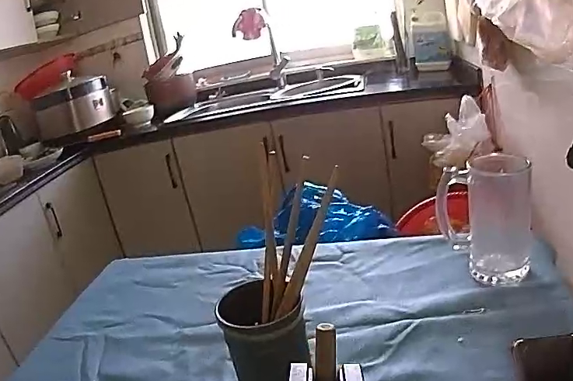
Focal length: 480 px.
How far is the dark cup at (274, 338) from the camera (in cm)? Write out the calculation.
Physical span ≈ 7.1 cm
Opposite edges: (230, 354), (304, 329)
Span in pixels = sqrt((304 - 230)^2 + (354 - 329)^2) = 78 px
Distance = focal length * physical span / span in pixels = 480 * 7.1 / 78 = 43.7 cm
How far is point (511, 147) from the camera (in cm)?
117.0
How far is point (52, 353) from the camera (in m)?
0.567
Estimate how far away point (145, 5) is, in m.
1.904
